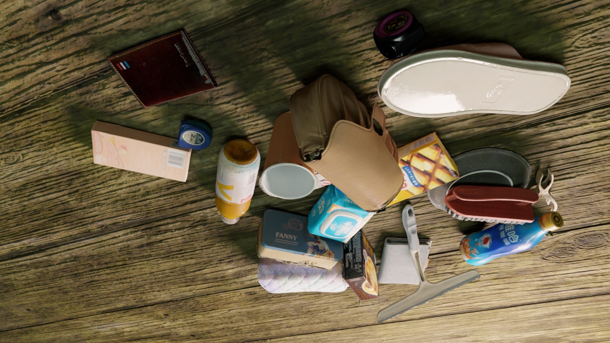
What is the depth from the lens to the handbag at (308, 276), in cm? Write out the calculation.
Edges: (257, 275), (344, 278)
True span across the line of sight ≈ 19.4 cm
Span in pixels = √((344 − 257)² + (278 − 275)²) = 87 px
Focal length ≈ 440 px
Distance = focal length × true span ÷ span in pixels = 440 × 19.4 ÷ 87 = 98.1 cm
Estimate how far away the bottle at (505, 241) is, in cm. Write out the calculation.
Edges: (460, 253), (563, 220)
True span across the line of sight ≈ 20.2 cm
Span in pixels = √((563 − 460)² + (253 − 220)²) = 108 px
Distance = focal length × true span ÷ span in pixels = 440 × 20.2 ÷ 108 = 82.3 cm
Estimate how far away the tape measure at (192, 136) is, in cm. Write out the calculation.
Edges: (178, 135), (212, 135)
True span across the line of sight ≈ 5.4 cm
Span in pixels = 212 − 178 = 34 px
Distance = focal length × true span ÷ span in pixels = 440 × 5.4 ÷ 34 = 69.9 cm
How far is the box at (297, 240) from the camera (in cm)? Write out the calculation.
Edges: (258, 232), (343, 248)
True span across the line of sight ≈ 17.2 cm
Span in pixels = √((343 − 258)² + (248 − 232)²) = 86 px
Distance = focal length × true span ÷ span in pixels = 440 × 17.2 ÷ 86 = 88.0 cm
